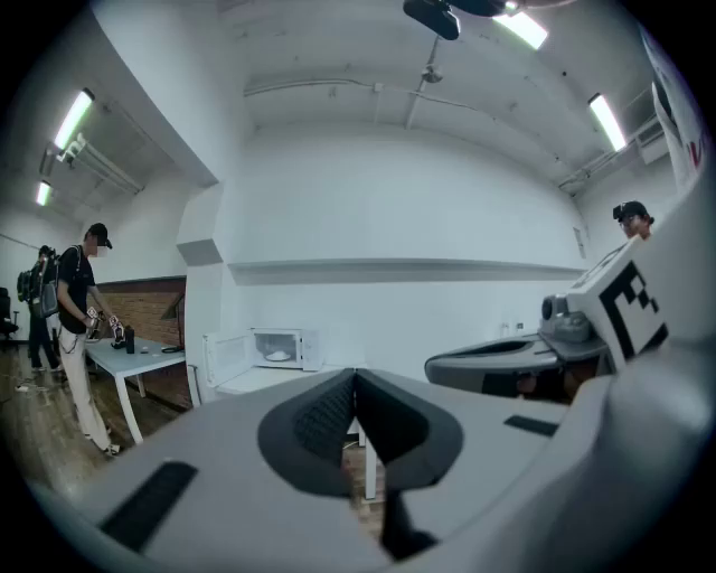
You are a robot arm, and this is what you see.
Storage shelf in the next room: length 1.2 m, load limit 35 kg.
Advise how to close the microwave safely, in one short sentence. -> Push the open door gently from its outer edge until it latches, keeping the gripper clear of the hinge.
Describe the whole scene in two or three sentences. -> A wrist or hand-held camera looks past dark gripper jaws into a white-walled room with a wooden floor and an open microwave against the far wall. People wearing dark caps stand on the left, one of them at a table, and another person in dark headwear is on the right beside a second gripper-like device. A black-and-white square marker is visible on the right-hand equipment.
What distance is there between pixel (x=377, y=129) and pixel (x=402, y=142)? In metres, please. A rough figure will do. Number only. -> 0.3
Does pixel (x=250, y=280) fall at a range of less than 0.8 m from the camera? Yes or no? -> No
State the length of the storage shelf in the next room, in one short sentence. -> The storage shelf is 1.2 m long.
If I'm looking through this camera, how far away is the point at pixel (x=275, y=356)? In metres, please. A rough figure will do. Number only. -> 1.0
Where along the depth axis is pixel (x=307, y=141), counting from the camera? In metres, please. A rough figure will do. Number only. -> 1.3
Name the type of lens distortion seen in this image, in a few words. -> Strong fisheye distortion with dark corners.
